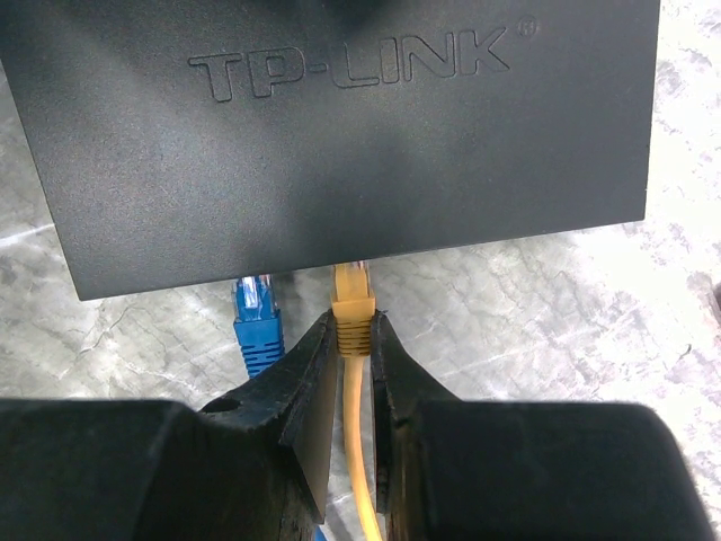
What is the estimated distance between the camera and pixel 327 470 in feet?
0.370

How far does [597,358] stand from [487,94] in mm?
114

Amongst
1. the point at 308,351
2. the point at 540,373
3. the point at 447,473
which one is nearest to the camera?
the point at 447,473

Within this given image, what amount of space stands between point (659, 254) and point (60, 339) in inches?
8.21

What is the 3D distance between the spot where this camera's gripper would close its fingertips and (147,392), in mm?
75

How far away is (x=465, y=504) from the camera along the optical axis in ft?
0.097

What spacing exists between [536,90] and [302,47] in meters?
0.059

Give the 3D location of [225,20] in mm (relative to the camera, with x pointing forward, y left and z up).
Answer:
(100, 32, 56)

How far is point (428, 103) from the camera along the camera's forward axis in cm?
11.0

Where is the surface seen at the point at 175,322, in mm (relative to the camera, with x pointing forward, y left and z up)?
(145, 63, -18)

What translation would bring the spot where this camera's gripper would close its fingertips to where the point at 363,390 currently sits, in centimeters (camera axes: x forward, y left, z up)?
(1.1, -0.3, -2.6)

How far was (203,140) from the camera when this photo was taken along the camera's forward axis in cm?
10.7

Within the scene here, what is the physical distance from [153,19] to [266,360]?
0.093m

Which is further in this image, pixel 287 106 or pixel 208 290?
pixel 208 290

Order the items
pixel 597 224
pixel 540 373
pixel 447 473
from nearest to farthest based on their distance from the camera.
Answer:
1. pixel 447 473
2. pixel 597 224
3. pixel 540 373

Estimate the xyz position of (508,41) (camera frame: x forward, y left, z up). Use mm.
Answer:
(108, -34, 56)

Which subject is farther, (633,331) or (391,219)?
(633,331)

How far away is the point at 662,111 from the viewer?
0.145 metres

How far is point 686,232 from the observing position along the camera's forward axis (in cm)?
15.9

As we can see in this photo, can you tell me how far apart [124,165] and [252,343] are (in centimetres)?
6.0

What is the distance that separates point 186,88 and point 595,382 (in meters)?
0.172

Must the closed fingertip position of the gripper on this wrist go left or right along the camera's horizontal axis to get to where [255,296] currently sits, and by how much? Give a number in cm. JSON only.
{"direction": "left", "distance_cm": 2.8}

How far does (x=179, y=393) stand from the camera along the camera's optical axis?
152 millimetres

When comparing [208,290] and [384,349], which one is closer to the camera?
[384,349]

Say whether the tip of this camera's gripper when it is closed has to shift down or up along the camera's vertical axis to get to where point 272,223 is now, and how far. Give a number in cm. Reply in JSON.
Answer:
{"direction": "up", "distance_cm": 3.0}

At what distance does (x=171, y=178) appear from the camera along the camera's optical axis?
10.9 cm

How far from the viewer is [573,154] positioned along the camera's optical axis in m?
0.119
